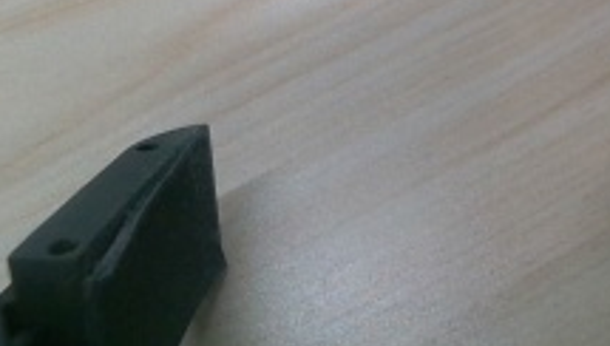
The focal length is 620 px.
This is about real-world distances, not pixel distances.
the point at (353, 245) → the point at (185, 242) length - 37 mm
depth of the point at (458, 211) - 112 mm
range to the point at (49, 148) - 128 mm
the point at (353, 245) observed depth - 113 mm
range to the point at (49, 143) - 128 mm
